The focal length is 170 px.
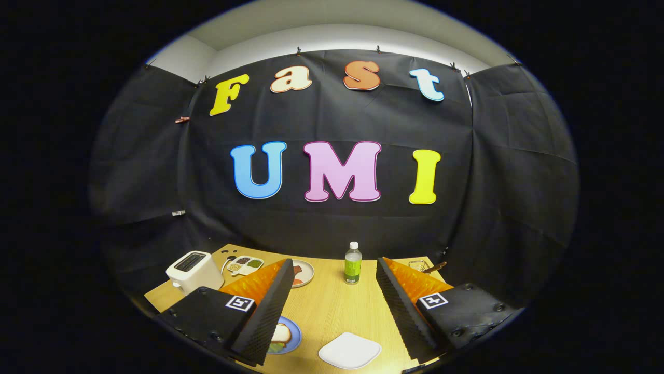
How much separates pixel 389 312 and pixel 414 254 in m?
0.507

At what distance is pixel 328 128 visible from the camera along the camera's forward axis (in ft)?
2.439

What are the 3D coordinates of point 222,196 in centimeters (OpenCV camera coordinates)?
(-68.0, 1.6, 85.4)

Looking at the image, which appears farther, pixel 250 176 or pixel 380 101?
pixel 250 176

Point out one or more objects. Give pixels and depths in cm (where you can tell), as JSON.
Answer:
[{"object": "green-labelled plastic bottle", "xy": [353, 264], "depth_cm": 56.3}, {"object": "wooden desk", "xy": [332, 312], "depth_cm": 43.0}, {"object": "white toaster", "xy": [193, 270]}]

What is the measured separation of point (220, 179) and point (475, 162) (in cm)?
147.8

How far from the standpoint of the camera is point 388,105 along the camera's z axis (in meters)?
0.703

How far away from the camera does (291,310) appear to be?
0.426 meters

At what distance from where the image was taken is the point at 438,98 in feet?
2.179

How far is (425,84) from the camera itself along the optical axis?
65.4 cm

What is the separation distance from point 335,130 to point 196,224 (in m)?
1.156

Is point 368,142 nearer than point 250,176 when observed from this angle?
Yes

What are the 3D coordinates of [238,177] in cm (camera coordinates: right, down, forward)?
(-53.8, -10.0, 81.8)

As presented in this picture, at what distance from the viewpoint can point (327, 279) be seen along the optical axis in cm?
62.6

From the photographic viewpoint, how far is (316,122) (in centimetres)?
74.2

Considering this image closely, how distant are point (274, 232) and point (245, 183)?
1.120ft

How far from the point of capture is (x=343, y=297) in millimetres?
511

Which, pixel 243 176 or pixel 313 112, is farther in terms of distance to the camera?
pixel 243 176
